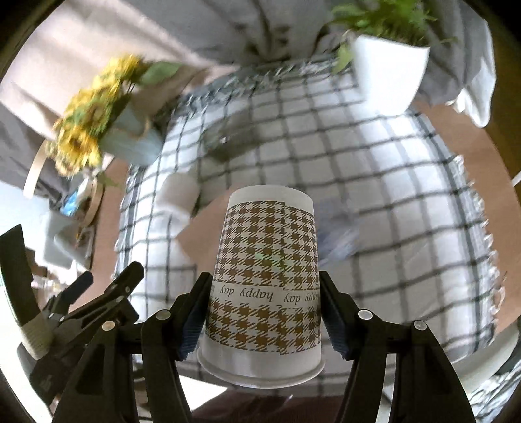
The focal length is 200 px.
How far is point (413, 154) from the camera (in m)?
0.242
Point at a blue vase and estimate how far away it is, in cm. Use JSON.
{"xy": [133, 140], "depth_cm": 34.4}
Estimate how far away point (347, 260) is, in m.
0.235
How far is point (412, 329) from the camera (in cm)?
5.7
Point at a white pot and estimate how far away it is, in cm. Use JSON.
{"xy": [386, 86], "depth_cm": 22.2}
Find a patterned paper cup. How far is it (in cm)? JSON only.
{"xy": [261, 339], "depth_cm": 7.2}
